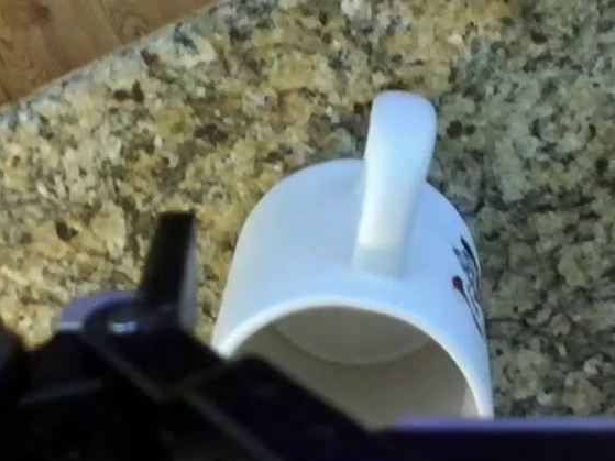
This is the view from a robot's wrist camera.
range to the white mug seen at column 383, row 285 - 23.1 centimetres
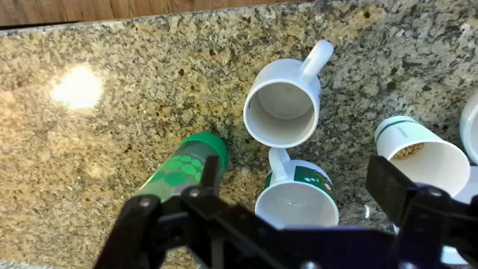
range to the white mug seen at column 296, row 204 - 46.7 centimetres
